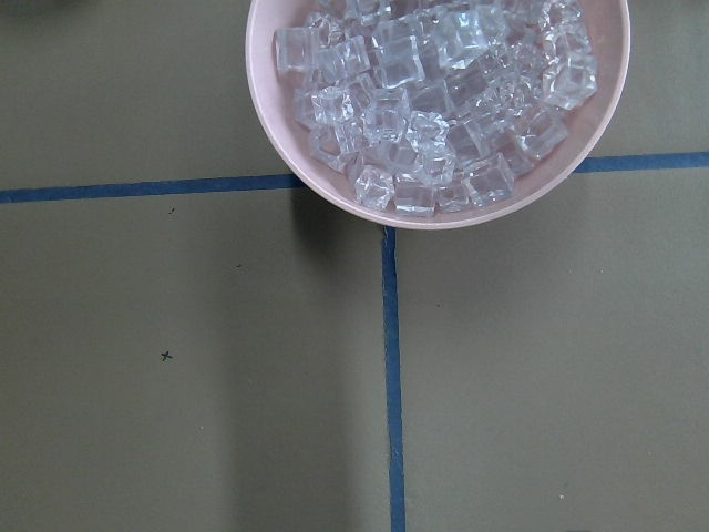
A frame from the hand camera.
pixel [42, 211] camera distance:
392 mm.
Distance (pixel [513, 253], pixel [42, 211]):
354 mm.
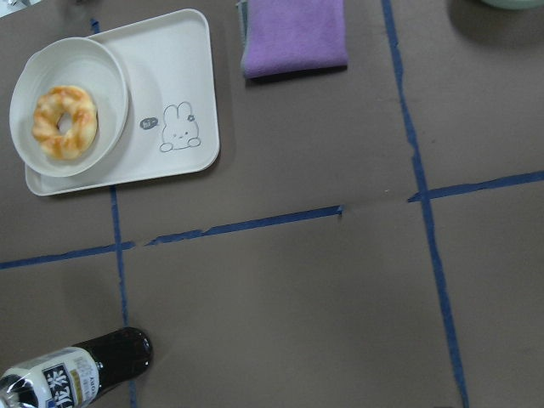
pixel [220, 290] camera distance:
488 mm.
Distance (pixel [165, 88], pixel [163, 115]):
37 mm.
